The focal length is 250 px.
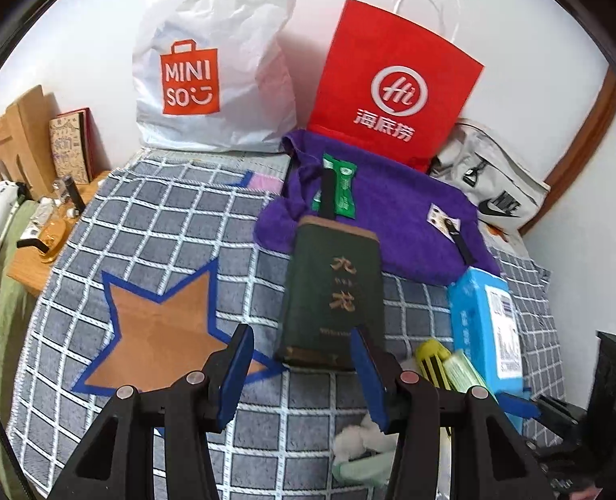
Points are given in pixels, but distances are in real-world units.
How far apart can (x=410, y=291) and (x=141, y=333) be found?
0.294 meters

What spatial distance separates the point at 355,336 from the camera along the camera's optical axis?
4.19 inches

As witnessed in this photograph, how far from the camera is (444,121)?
0.319m

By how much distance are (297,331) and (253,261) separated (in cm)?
10.8

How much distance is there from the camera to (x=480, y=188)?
389 mm

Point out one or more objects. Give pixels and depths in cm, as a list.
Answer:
- dark green box [333,293]: 18.0 cm
- checked blanket [152,213]: 25.0 cm
- purple towel [390,213]: 34.9 cm

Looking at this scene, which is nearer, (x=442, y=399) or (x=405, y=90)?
(x=442, y=399)

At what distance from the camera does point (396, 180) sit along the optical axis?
39.9cm

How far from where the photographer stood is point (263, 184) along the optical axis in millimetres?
323

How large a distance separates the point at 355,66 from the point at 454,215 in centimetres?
30.7

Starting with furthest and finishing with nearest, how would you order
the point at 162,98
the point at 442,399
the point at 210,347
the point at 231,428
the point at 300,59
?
the point at 300,59
the point at 162,98
the point at 210,347
the point at 231,428
the point at 442,399

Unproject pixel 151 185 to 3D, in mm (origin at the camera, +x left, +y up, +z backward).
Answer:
(202, 88, -269)

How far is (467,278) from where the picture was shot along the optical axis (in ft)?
0.844

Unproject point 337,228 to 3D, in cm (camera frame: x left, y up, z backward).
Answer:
(-2.6, 1.9, -22.1)

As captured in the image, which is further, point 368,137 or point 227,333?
point 368,137

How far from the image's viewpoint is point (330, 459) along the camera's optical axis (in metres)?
0.152

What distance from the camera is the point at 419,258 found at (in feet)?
0.892

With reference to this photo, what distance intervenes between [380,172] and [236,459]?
432 millimetres
